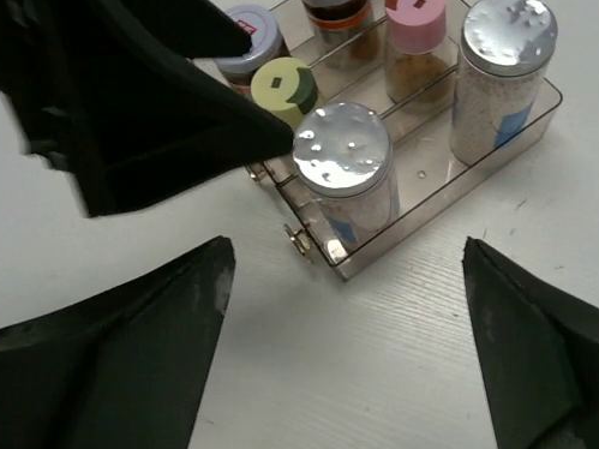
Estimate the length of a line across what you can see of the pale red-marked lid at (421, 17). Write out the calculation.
True size ~ 4.4 cm
Edges: (387, 17), (445, 17)
Size in pixels = 445 - 387 = 58 px
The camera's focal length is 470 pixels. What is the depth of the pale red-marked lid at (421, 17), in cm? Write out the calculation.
Distance from the camera = focal length * true size / size in pixels = 470 * 4.4 / 58 = 35.7 cm
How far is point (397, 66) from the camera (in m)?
0.396
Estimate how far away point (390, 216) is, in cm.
34.3
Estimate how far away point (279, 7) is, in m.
0.434
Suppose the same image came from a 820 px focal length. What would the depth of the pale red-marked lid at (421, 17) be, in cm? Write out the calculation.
Distance from the camera = focal length * true size / size in pixels = 820 * 4.4 / 58 = 62.2 cm
